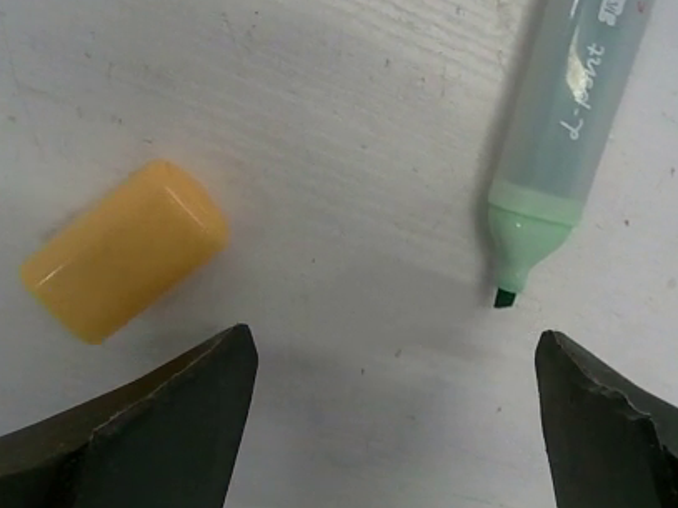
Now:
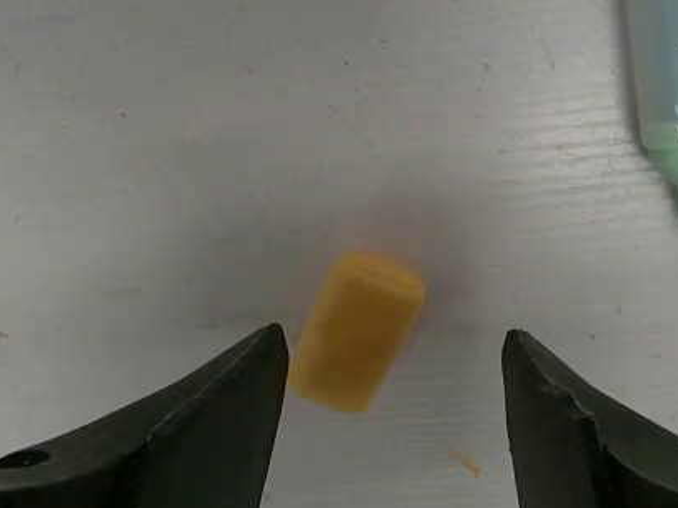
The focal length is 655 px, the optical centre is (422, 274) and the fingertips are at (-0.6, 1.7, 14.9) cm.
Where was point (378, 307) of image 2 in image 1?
[174, 233]
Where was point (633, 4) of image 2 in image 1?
[532, 73]
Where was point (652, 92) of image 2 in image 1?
[516, 151]
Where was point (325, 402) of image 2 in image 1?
[59, 315]
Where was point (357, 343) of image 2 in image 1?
[130, 263]
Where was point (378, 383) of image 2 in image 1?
[131, 317]
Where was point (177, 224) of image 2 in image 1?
out of view
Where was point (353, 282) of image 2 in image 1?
[159, 198]
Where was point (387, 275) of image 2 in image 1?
[197, 206]
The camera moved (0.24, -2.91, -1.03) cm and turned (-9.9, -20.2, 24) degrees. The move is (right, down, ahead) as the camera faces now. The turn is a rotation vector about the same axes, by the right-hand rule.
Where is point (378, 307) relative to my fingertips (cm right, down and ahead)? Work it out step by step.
In image 1: (174, 233)
Lens distortion: small
With the camera's turn undone = (174, 233) rotated by (9.9, 20.2, -24) degrees = (390, 179)
Parallax in y = 179 - 307 = -128 px
Pixels from centre = 179 - 274 = -95 px
Depth = (focal length · move down - pixels from centre · move ahead) / parallax = (655 · (-2.91) - (-95) · (-1.03)) / (-128) = (-1906.05 - 97.85) / (-128) = -2003.9 / (-128) = 15.7 cm
Right of the camera = (x - centre x) · depth / focal length = (378 - 422) · 15.7 / 655 = -1.1 cm
Down from the camera = (y - centre y) · depth / focal length = (307 - 274) · 15.7 / 655 = 0.8 cm
Offset = (right, down, depth) - fingertips = (-1.1, 0.8, 15.7) - (-0.6, 1.7, 14.9) = (-0.5, -0.9, 0.8) cm
Is that point where the fingertips would close? maybe
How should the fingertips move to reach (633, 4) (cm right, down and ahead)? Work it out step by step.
In image 1: (532, 73)
Lens distortion: small
With the camera's turn undone = (532, 73) rotated by (9.9, 20.2, -24) degrees = (666, -176)
Parallax in y = -176 - 4 = -180 px
Pixels from centre = -176 - 274 = -450 px
Depth = (focal length · move down - pixels from centre · move ahead) / parallax = (655 · (-2.91) - (-450) · (-1.03)) / (-180) = (-1906.05 - 463.5) / (-180) = -2369.55 / (-180) = 13.2 cm
Right of the camera = (x - centre x) · depth / focal length = (633 - 422) · 13.2 / 655 = 4.3 cm
Down from the camera = (y - centre y) · depth / focal length = (4 - 274) · 13.2 / 655 = -5.4 cm
Offset = (right, down, depth) - fingertips = (4.3, -5.4, 13.2) - (-0.6, 1.7, 14.9) = (4.9, -7.1, -1.7) cm
Is that point where the fingertips would close? no
